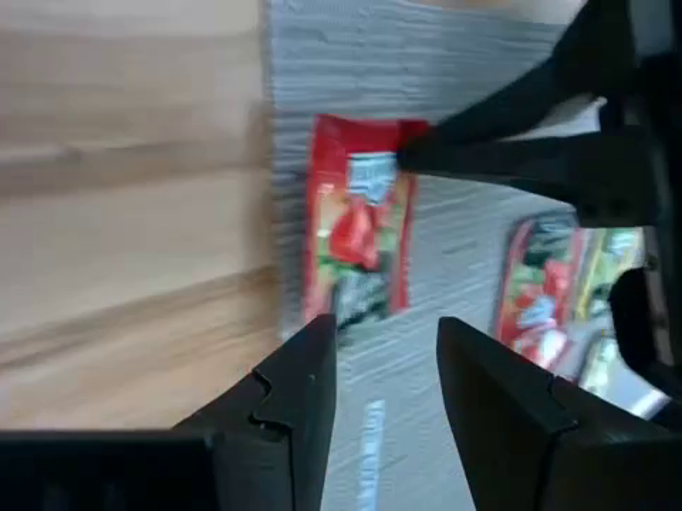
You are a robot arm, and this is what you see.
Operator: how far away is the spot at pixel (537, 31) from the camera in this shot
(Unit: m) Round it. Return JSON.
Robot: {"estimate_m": 0.20}
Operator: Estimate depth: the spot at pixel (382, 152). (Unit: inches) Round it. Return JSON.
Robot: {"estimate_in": 7}
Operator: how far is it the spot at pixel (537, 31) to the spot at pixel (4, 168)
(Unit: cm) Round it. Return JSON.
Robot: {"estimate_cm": 21}
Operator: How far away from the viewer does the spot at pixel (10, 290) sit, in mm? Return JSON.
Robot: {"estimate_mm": 118}
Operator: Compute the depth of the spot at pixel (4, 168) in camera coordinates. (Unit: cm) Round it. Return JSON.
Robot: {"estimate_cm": 11}
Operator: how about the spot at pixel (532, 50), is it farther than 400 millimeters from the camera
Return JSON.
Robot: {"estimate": false}
